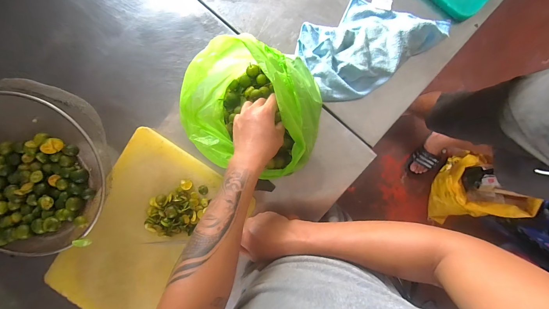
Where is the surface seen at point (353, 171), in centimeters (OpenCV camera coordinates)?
(16.7, 3.7, 51.8)

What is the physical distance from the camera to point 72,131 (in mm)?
452

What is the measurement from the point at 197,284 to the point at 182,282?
0.019m

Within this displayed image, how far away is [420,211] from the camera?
1.296m

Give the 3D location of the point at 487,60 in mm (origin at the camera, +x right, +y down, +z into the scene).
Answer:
(1114, -490, 1281)

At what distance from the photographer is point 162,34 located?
0.532m

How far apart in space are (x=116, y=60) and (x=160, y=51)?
10.5 centimetres

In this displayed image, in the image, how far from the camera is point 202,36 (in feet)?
1.739

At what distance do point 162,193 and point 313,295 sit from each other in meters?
0.384

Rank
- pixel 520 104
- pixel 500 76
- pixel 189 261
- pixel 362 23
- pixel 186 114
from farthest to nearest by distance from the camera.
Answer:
1. pixel 500 76
2. pixel 520 104
3. pixel 362 23
4. pixel 186 114
5. pixel 189 261

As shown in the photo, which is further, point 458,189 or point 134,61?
point 458,189

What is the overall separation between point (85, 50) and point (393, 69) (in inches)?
26.31

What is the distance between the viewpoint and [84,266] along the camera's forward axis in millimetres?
528

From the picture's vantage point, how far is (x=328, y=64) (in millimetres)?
498

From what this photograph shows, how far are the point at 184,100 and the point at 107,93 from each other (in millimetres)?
228

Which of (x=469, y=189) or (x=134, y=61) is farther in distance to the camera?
(x=469, y=189)

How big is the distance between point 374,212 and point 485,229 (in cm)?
54.0

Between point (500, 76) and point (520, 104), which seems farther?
point (500, 76)

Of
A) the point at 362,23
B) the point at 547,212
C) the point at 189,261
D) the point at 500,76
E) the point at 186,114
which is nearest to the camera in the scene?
the point at 189,261

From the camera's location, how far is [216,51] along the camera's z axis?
0.426m

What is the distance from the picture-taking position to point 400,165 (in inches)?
50.79

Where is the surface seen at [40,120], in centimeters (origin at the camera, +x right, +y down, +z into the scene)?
(-44.0, -6.3, 46.1)

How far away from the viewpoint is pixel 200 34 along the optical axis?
53.1 cm
